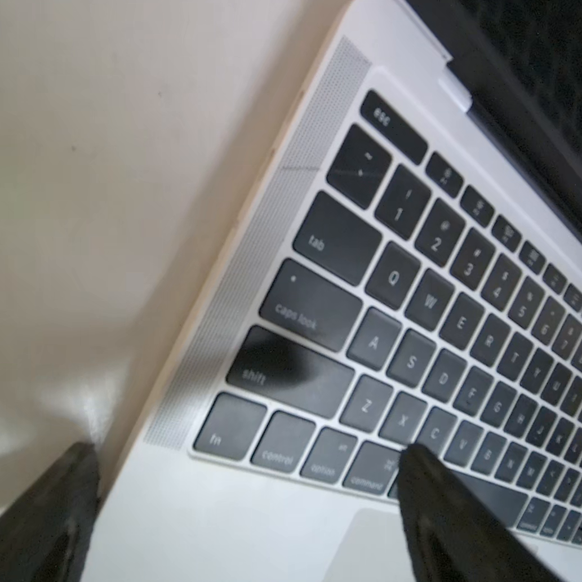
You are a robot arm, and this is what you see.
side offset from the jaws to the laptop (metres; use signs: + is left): -0.07
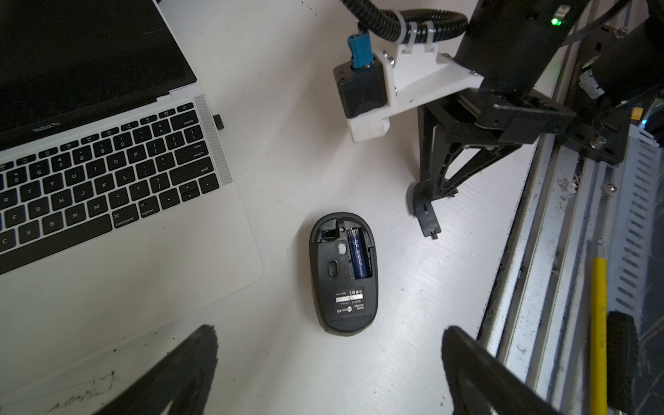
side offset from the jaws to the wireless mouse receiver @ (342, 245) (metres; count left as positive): -0.01
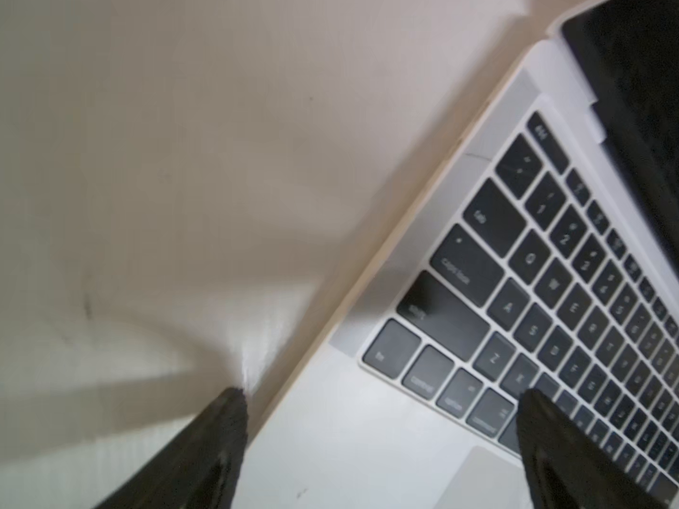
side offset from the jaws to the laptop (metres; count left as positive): -0.08
